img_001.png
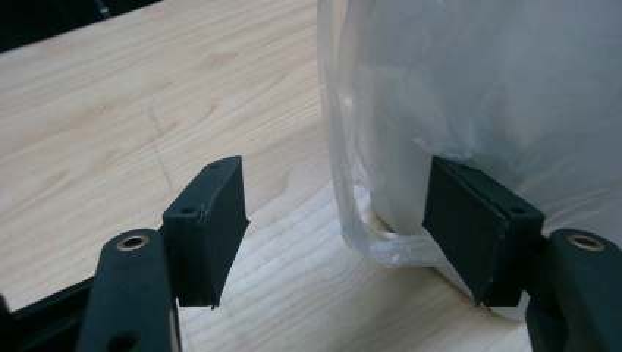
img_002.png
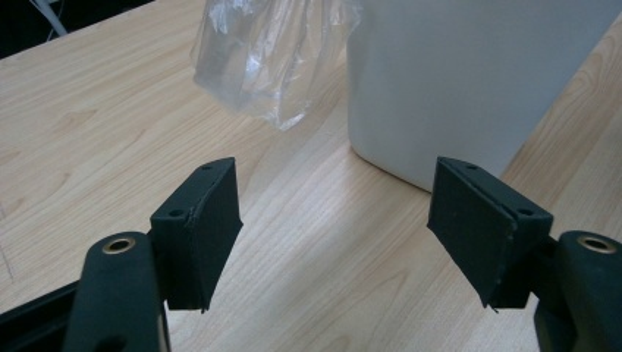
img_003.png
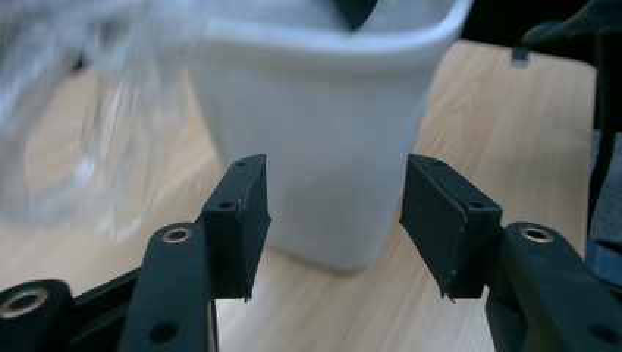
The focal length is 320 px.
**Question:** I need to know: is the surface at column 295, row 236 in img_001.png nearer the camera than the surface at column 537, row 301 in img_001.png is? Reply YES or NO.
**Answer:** NO

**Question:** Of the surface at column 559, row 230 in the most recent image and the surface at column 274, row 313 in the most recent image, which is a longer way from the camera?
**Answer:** The surface at column 559, row 230 in the most recent image is the farther one.

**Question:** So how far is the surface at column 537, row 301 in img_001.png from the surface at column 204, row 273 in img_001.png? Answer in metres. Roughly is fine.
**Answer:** I'd say 0.08 m.

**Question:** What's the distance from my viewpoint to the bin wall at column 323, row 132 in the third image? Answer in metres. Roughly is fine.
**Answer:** Roughly 0.12 m from the viewpoint.

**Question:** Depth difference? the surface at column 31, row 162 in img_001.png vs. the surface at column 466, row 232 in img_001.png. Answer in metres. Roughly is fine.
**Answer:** About 0.15 m further away.

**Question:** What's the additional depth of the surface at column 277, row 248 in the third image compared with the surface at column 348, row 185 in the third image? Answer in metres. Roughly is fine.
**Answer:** Roughly 0.08 m farther from the camera.

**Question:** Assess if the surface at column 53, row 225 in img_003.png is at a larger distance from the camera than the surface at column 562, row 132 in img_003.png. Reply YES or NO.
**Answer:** NO

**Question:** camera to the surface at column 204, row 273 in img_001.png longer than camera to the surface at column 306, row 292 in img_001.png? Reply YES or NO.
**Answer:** NO

